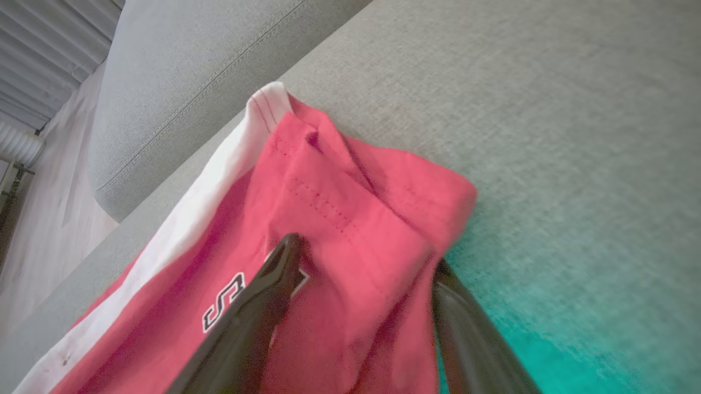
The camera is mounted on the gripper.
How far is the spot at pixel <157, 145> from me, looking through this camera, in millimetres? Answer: The depth of the spot at pixel <157, 145> is 369 mm.
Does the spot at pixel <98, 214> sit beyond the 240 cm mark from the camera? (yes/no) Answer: No
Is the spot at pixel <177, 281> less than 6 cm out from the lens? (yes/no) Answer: No
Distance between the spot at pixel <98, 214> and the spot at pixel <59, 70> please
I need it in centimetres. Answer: Measured in 3D, the distance from the spot at pixel <98, 214> to the spot at pixel <59, 70> is 260.3 cm.
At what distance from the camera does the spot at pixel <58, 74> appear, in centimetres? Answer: The estimated depth of the spot at pixel <58, 74> from the camera is 248.1 cm.
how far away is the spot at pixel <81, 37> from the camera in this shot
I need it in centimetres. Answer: The camera is separated from the spot at pixel <81, 37> by 237.6 cm.
